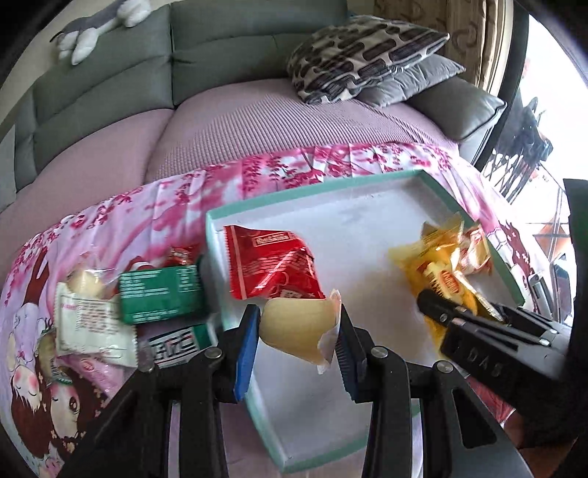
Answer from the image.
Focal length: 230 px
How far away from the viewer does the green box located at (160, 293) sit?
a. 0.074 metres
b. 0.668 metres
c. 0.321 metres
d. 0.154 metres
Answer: d.
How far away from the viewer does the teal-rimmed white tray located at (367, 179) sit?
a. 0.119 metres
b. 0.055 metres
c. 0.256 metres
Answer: c.
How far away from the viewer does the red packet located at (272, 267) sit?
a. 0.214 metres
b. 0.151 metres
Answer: b.
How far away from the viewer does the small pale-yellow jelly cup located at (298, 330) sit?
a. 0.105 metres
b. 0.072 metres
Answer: a.
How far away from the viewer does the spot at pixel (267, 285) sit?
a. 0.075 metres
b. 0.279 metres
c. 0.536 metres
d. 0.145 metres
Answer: d.
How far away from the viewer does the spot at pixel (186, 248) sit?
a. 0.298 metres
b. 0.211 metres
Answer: b.
